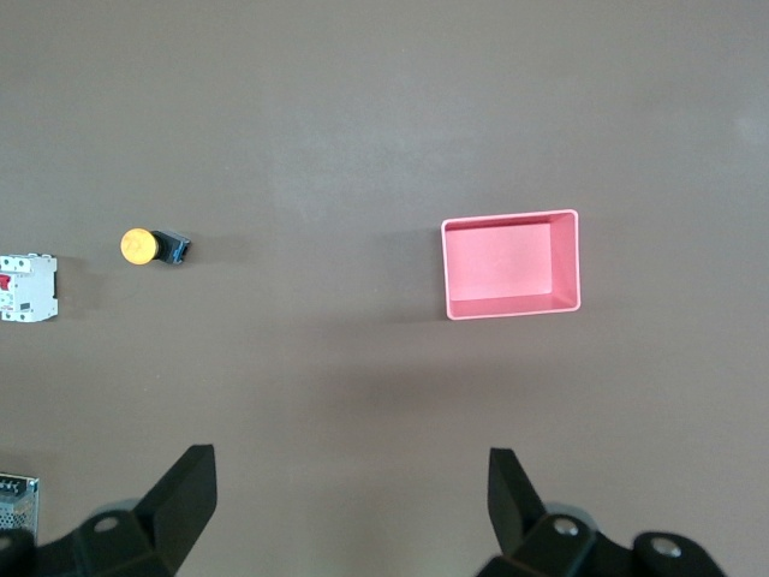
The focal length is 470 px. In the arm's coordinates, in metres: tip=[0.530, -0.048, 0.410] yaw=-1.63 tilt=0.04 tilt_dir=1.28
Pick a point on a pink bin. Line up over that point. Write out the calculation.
Pink bin: pixel (511, 265)
Going straight down, the gripper lands at: (390, 303)
Offset right in the image ≈ 0.149 m
Offset up in the image ≈ 0.045 m
Image right, in the arm's axes = (cos(yaw), sin(yaw)) = (cos(-1.63), sin(-1.63)) = (-0.059, -0.998)
Image up, in the arm's axes = (-sin(yaw), cos(yaw)) = (0.998, -0.059)
Move = offset right × image right + offset up × image up = 0.149 × (-0.059, -0.998) + 0.045 × (0.998, -0.059) = (0.036, -0.151) m
Target = tip + move = (0.530, -0.048) + (0.036, -0.151) = (0.566, -0.199) m
Distance to move = √(0.036² + (-0.151)²) = 0.155 m
Lined up before the move (within 0.02 m)? 0.155 ≥ 0.02, so no
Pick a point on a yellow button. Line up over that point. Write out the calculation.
Yellow button: pixel (137, 245)
Going straight down, the gripper lands at: (390, 303)
Offset right in the image ≈ -0.269 m
Offset up in the image ≈ 0.076 m
Image right, in the arm's axes = (cos(yaw), sin(yaw)) = (cos(-1.63), sin(-1.63)) = (-0.059, -0.998)
Image up, in the arm's axes = (-sin(yaw), cos(yaw)) = (0.998, -0.059)
Move = offset right × image right + offset up × image up = -0.269 × (-0.059, -0.998) + 0.076 × (0.998, -0.059) = (0.092, 0.264) m
Target = tip + move = (0.530, -0.048) + (0.092, 0.264) = (0.622, 0.216) m
Distance to move = √(0.092² + 0.264²) = 0.280 m
Lined up before the move (within 0.02 m)? 0.280 ≥ 0.02, so no
